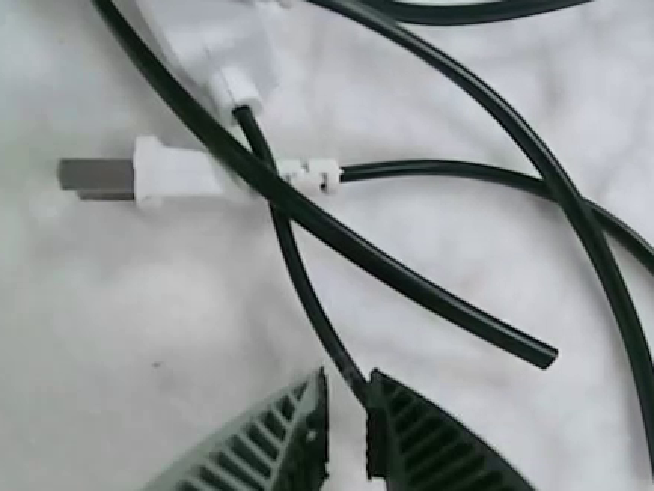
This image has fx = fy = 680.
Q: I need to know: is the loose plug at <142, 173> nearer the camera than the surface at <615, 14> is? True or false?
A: True
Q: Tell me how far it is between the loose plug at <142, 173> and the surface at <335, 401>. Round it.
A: Straight line: 5 cm.
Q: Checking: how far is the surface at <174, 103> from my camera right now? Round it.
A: Close to 12 cm.
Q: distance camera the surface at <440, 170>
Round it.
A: The surface at <440, 170> sits about 13 cm away.
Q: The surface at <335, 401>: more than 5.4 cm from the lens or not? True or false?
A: True
